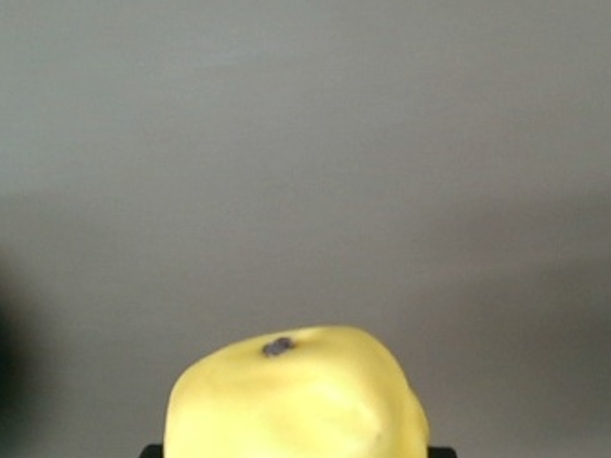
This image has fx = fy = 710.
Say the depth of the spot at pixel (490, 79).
34.8 cm
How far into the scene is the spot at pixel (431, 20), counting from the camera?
35.0 cm
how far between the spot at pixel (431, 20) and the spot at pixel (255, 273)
16.4 cm
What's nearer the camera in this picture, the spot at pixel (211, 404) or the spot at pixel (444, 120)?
the spot at pixel (211, 404)
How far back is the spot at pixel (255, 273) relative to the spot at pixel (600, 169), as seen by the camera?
5.2 cm
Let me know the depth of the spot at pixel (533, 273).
35.7 cm
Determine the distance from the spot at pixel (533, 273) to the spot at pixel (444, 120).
9.1 cm
